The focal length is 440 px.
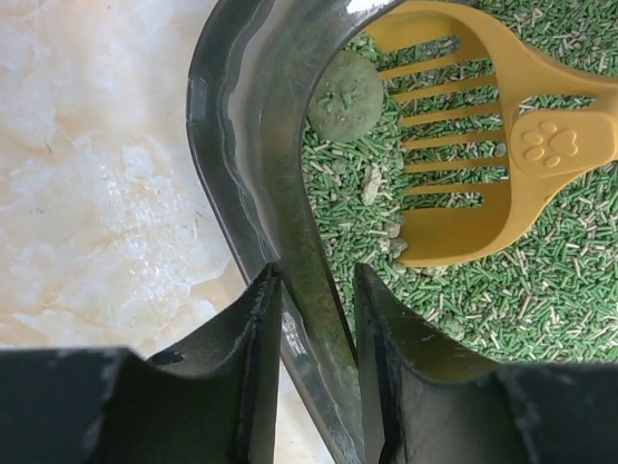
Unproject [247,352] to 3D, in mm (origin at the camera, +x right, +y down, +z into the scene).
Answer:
(-11, 22, 80)

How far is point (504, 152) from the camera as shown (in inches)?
7.76

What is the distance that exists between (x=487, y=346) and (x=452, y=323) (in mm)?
21

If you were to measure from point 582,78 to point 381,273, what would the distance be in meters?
0.106

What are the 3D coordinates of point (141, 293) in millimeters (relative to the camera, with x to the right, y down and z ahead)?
(-86, 32, 227)

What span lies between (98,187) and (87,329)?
0.077 meters

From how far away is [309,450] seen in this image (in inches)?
10.41

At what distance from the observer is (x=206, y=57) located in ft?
0.438

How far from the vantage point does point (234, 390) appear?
0.058 meters

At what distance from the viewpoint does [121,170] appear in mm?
208

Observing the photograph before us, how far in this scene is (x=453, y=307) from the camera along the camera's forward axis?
197mm

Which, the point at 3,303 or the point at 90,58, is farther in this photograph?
the point at 3,303

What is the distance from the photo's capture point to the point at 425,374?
0.062m

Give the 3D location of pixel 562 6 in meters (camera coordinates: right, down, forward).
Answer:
(0.116, -0.103, 0.191)

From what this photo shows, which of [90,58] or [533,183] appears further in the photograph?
[90,58]

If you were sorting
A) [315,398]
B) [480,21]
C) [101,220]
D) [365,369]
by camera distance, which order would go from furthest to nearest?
[101,220] → [315,398] → [480,21] → [365,369]

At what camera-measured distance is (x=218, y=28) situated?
0.128 meters

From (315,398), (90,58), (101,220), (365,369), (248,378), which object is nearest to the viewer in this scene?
(248,378)

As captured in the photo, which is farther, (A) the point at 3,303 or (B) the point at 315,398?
(A) the point at 3,303

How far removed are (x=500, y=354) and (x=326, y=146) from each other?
0.125m

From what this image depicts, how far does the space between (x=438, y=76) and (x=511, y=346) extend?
129 millimetres

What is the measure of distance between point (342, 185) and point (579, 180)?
0.111 meters

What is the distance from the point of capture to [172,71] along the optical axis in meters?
0.197
